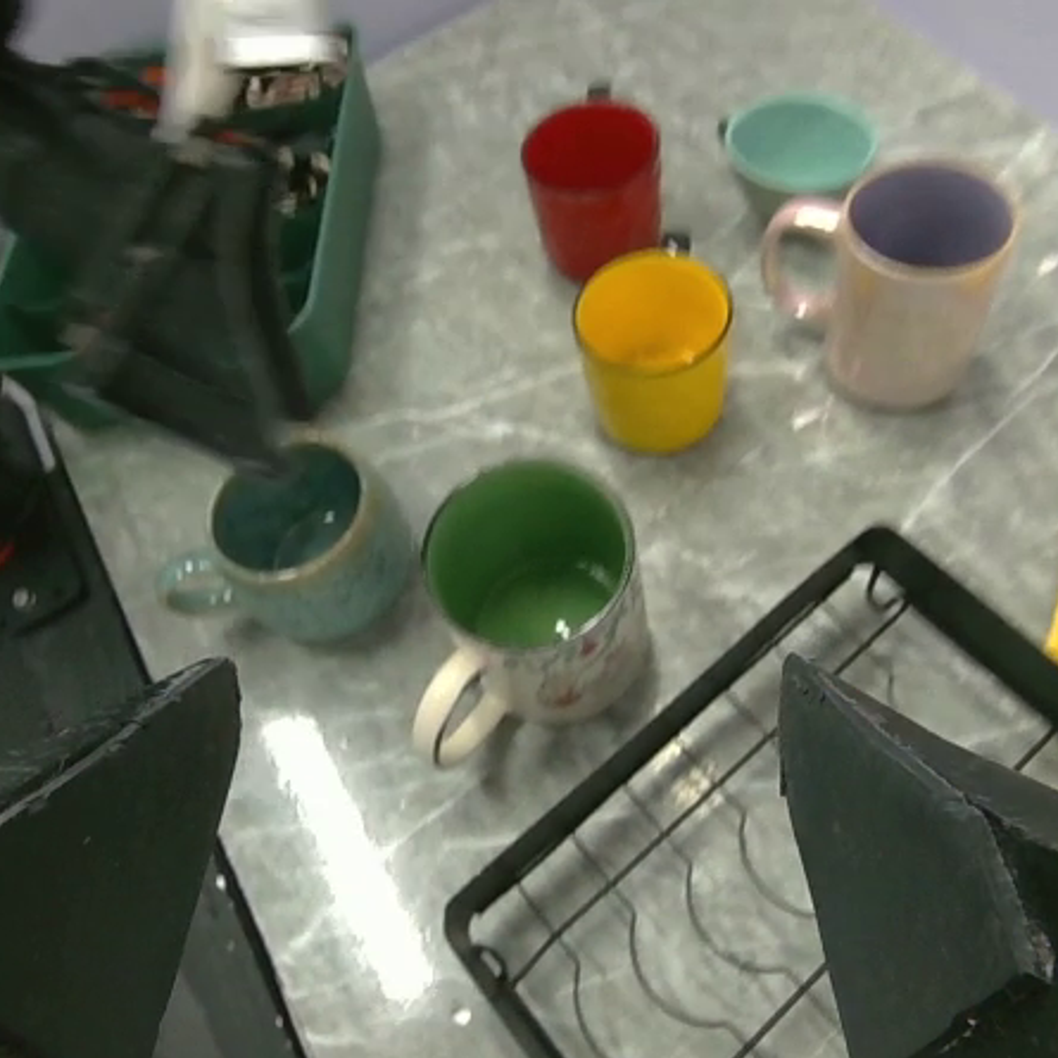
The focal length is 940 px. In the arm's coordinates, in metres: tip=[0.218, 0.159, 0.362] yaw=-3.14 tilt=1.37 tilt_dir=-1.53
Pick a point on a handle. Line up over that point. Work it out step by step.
Handle: pixel (448, 747)
Spot straight below the gripper: (640, 935)
Gap right in the picture ≈ -0.087 m
Gap up in the picture ≈ 0.080 m
Picture right, in the arm's axes = (cos(yaw), sin(yaw)) = (cos(-3.14), sin(-3.14)) = (-1.000, -0.002)
Picture up, in the arm's axes = (-sin(yaw), cos(yaw)) = (0.002, -1.000)
Move = gap right × picture right + gap up × picture up = -0.087 × (-1.000, -0.002) + 0.080 × (0.002, -1.000) = (0.087, -0.080) m
Target = tip + move = (0.218, 0.159) + (0.087, -0.080) = (0.305, 0.079) m
Distance to move = √(0.087² + (-0.080)²) = 0.118 m
Lined up before moving (within 0.02 m)? 0.118 ≥ 0.02, so no
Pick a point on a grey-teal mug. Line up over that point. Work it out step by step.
Grey-teal mug: pixel (345, 540)
Spot straight below the gripper: (640, 935)
Gap right in the picture ≈ -0.139 m
Gap up in the picture ≈ 0.183 m
Picture right, in the arm's axes = (cos(yaw), sin(yaw)) = (cos(-3.14), sin(-3.14)) = (-1.000, -0.002)
Picture up, in the arm's axes = (-sin(yaw), cos(yaw)) = (0.002, -1.000)
Move = gap right × picture right + gap up × picture up = -0.139 × (-1.000, -0.002) + 0.183 × (0.002, -1.000) = (0.139, -0.183) m
Target = tip + move = (0.218, 0.159) + (0.139, -0.183) = (0.357, -0.024) m
Distance to move = √(0.139² + (-0.183)²) = 0.230 m
Lined up before moving (within 0.02 m)? 0.230 ≥ 0.02, so no
